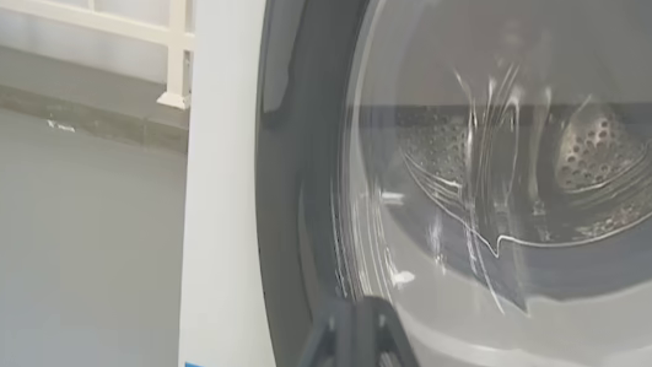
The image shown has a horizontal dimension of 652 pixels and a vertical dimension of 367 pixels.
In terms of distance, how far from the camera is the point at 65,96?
4.035 ft

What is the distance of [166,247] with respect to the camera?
0.97 m

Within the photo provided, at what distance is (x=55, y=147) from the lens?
1.21 meters

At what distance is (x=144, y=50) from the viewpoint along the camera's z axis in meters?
1.32

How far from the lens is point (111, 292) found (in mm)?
857

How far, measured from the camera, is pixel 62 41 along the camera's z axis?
1.35m

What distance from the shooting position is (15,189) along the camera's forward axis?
1.07 meters

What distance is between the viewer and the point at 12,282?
83.8cm

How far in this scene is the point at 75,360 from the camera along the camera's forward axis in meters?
0.73
